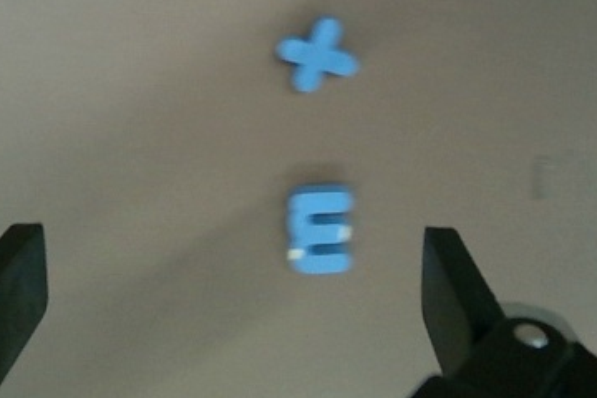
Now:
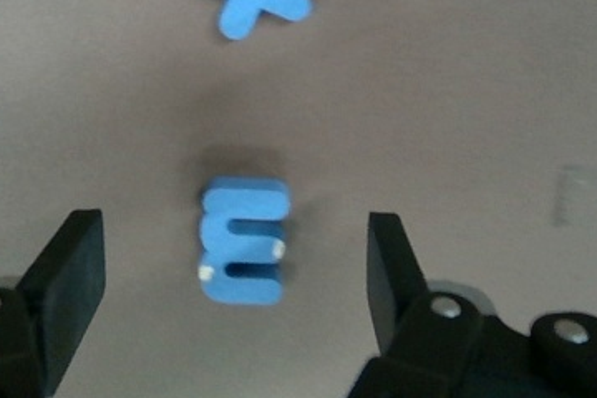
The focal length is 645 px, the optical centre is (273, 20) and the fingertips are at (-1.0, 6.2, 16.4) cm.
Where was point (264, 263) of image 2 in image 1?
[336, 243]
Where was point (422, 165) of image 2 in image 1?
[441, 165]
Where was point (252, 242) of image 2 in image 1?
[326, 229]
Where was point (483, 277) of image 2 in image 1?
[487, 241]
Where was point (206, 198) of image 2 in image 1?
[291, 201]
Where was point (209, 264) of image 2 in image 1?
[295, 247]
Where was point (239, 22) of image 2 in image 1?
[307, 80]
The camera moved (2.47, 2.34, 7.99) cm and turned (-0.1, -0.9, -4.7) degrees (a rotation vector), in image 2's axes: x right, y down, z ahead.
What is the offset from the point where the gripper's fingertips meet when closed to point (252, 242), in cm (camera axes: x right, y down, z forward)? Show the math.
In image 1: (326, 229)
Lens distortion: small
Corrected for the turn = (326, 229) rotated by (0.1, 0.9, 4.7) degrees = (319, 232)
Shift in x = 319 − 252 = 67 px
Pixels from centre = 319 − 273 = 46 px
Depth = (focal length × move right − pixels from centre × move ahead) / shift = (645 × 2.47 − 46 × 7.99) / 67 = (1593.15 − 367.54) / 67 = 1225.61 / 67 = 18.3 cm
Right of the camera = (x − centre x) × depth / focal length = (252 − 273) × 18.3 / 645 = -0.6 cm
Down from the camera = (y − centre y) × depth / focal length = (242 − 20) × 18.3 / 645 = 6.3 cm
From the fingertips = (right, down, depth) − fingertips = (-0.6, 6.3, 18.3) − (-1.0, 6.2, 16.4) = (0.4, 0.1, 1.9) cm
Between the fingers? no
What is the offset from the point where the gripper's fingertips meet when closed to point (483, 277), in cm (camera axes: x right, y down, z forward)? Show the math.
In image 1: (487, 241)
Lens distortion: small
Corrected for the turn = (487, 241) rotated by (0.1, 0.9, 4.7) degrees = (479, 258)
Shift in y = 258 − 277 = -19 px
Pixels from centre = 258 − 20 = 238 px
Depth = (focal length × move down − pixels from centre × move ahead) / shift = (645 × 2.34 − 238 × 7.99) / (-19) = (1509.3 − 1901.62) / (-19) = -392.32 / (-19) = 20.6 cm
Right of the camera = (x − centre x) × depth / focal length = (483 − 273) × 20.6 / 645 = 6.7 cm
Down from the camera = (y − centre y) × depth / focal length = (277 − 20) × 20.6 / 645 = 8.2 cm
From the fingertips = (right, down, depth) − fingertips = (6.7, 8.2, 20.6) − (-1.0, 6.2, 16.4) = (7.7, 2.0, 4.2) cm
Between the fingers? no
